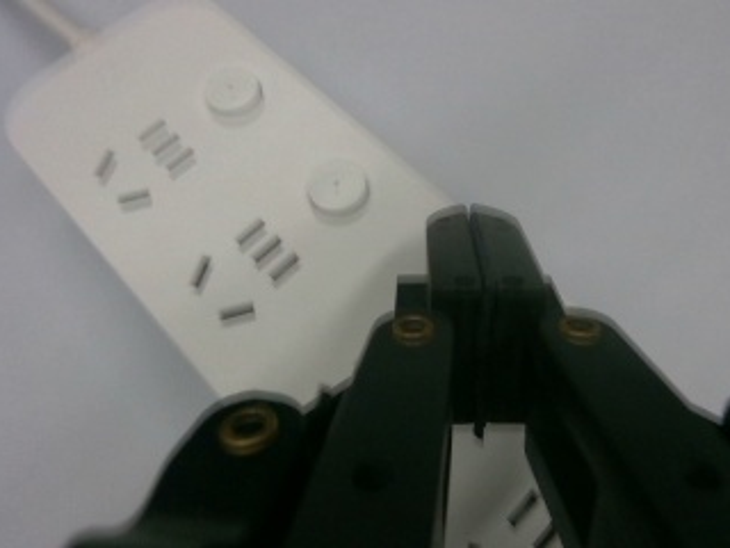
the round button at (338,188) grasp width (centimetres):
1.4
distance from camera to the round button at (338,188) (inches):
4.7
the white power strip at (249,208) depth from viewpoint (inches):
4.7
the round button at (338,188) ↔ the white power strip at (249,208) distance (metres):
0.022
